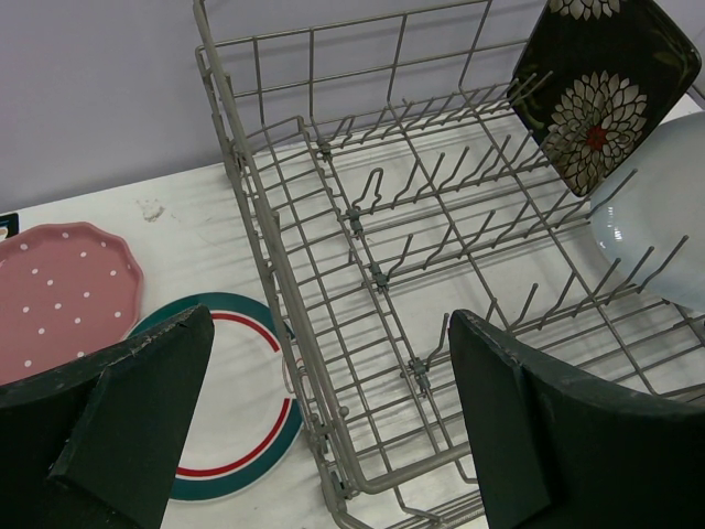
Input: What is the direct line distance between point x=267, y=159 and point x=611, y=349?
(A) 12.5 cm
(B) 89.4 cm
(C) 24.1 cm
(D) 46.4 cm
Output: (D)
Input: What's the 3D distance point x=187, y=292 to point x=513, y=24?
(A) 51.7 cm
(B) 29.7 cm
Output: (A)
Input: distance from camera to point x=513, y=24?
(A) 54.1 cm
(B) 15.6 cm
(C) 35.8 cm
(D) 23.7 cm
Output: (A)
Input: Point x=267, y=159 or point x=66, y=337: which one is nearer the camera?
(A) point x=267, y=159
(B) point x=66, y=337
Output: (B)
Input: What's the depth to point x=100, y=233?
(A) 28.4 cm
(B) 48.7 cm
Output: (B)
